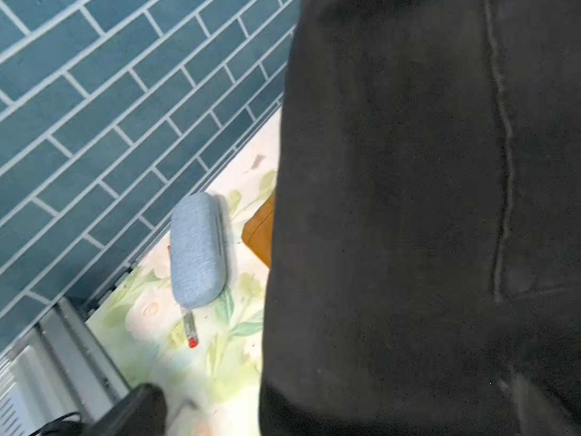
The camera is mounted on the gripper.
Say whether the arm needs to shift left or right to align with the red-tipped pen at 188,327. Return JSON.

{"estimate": "left"}

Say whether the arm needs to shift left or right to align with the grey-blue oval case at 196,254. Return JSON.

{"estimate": "left"}

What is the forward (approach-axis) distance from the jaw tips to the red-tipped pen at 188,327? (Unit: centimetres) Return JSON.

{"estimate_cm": 24.2}

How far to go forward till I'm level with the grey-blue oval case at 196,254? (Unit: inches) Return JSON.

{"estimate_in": 11.5}

